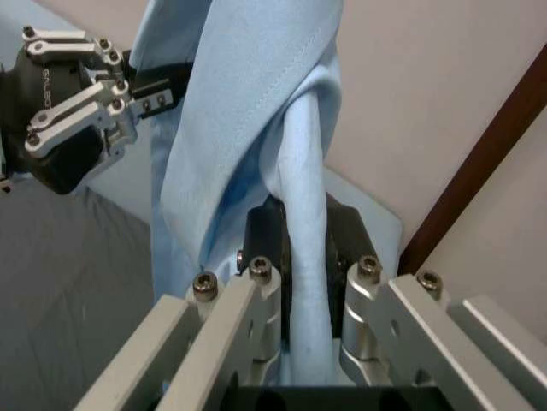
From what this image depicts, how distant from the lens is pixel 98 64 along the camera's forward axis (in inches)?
8.30

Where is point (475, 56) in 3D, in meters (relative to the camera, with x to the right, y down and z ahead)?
(0.416, -0.226, 0.561)

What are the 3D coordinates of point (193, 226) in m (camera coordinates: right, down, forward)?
(-0.042, 0.008, 0.151)

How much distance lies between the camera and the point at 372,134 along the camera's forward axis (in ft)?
2.33

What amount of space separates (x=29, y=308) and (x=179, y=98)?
2.590 ft

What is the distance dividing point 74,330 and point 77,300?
0.233 ft

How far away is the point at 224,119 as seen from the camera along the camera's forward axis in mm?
126

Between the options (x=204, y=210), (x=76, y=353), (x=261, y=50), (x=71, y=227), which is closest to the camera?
(x=261, y=50)

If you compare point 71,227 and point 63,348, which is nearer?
point 63,348

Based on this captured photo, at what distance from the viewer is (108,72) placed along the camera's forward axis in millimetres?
213

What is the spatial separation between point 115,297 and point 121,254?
4.87 inches

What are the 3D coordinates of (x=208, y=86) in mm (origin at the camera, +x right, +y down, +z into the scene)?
(-29, -41, 128)

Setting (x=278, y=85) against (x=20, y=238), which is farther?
(x=20, y=238)

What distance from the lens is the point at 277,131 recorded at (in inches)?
4.67

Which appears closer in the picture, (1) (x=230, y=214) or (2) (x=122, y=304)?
(1) (x=230, y=214)

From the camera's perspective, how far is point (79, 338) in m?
0.70

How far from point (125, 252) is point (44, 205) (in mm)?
297

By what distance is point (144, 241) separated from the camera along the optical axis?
93.6cm

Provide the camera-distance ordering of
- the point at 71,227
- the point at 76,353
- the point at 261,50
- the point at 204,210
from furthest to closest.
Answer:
the point at 71,227 → the point at 76,353 → the point at 204,210 → the point at 261,50

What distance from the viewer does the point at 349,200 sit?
0.74m

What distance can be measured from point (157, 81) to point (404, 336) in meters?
0.20

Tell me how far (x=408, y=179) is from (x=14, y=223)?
3.755ft

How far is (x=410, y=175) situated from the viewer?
0.72 meters
